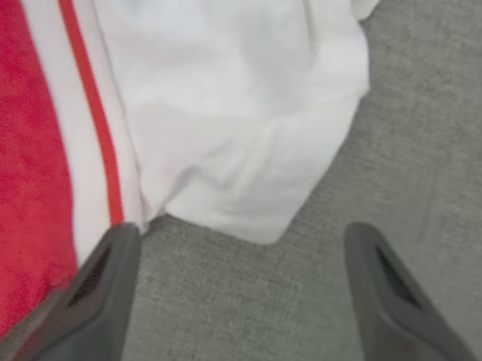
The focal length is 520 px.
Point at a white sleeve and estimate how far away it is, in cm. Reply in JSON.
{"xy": [215, 44], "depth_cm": 12.5}
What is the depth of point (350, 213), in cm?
15.4
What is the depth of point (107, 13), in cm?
12.7
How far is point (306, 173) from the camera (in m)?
0.126
